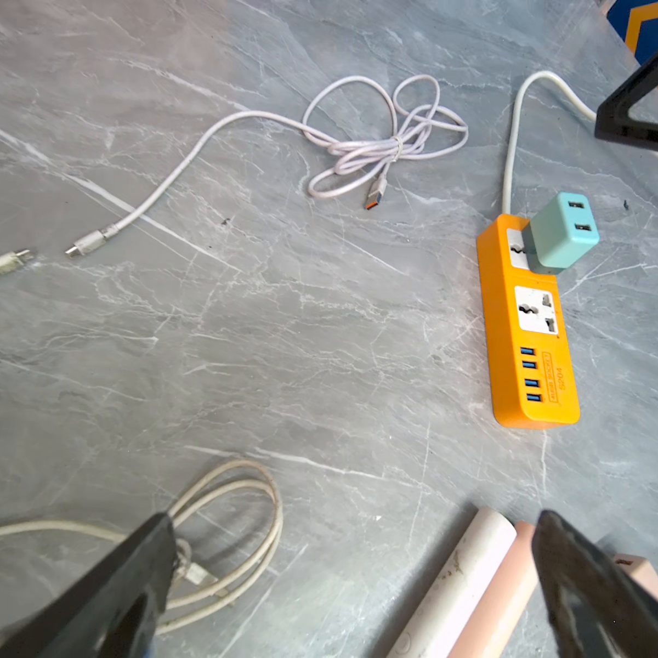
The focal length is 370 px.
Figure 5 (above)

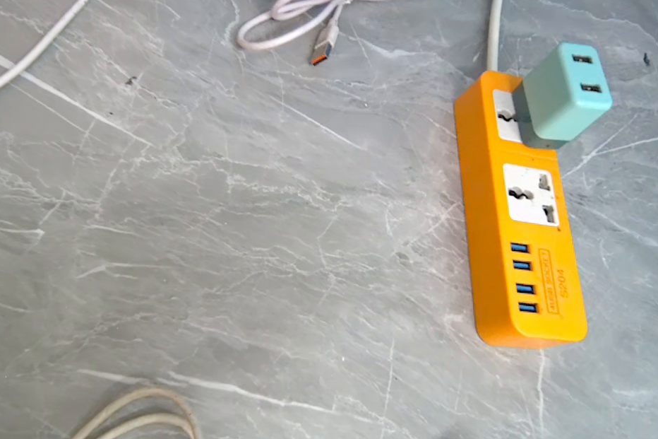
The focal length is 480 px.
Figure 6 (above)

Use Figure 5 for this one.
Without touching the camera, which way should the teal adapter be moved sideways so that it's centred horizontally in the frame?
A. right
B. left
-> B.
